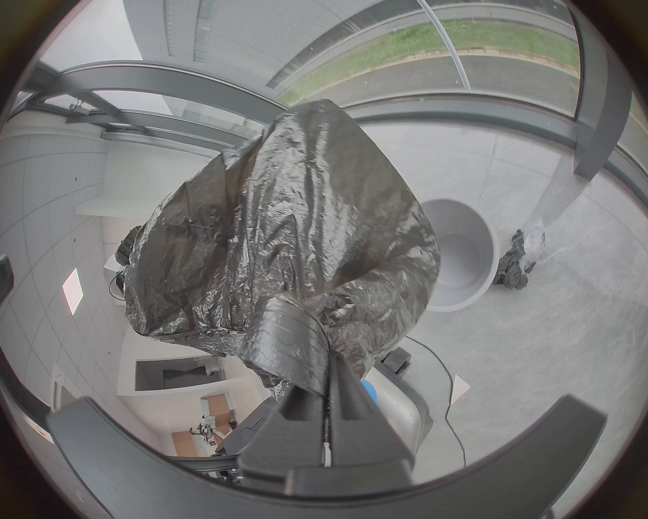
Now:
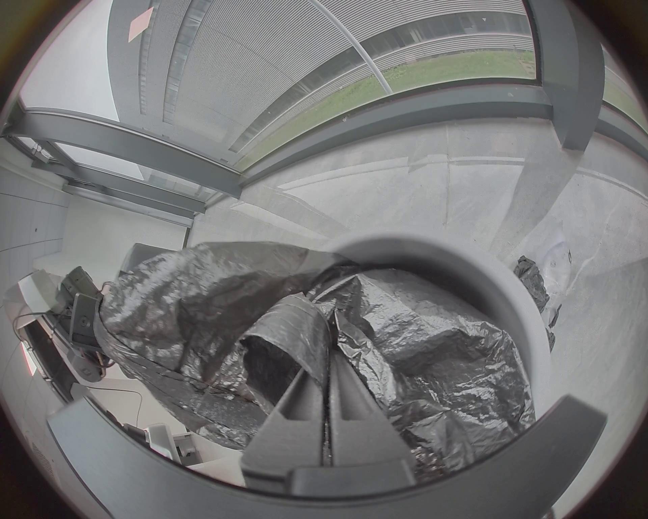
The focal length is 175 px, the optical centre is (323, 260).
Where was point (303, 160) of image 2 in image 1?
[378, 121]
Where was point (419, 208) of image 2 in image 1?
[465, 184]
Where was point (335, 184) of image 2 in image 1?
[408, 150]
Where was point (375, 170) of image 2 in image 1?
[440, 148]
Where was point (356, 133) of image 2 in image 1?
[429, 113]
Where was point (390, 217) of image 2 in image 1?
[446, 185]
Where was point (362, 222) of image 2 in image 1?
[426, 183]
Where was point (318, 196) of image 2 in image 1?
[392, 156]
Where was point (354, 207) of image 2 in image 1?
[421, 172]
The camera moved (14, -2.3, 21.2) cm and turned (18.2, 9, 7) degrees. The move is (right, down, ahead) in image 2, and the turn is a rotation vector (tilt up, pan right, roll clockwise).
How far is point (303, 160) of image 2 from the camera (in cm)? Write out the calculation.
In image 1: (378, 121)
Lens distortion: too large to triangulate
Depth ≈ 61.2 cm
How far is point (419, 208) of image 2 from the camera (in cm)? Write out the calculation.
In image 1: (465, 184)
Lens distortion: too large to triangulate
Depth ≈ 31.2 cm
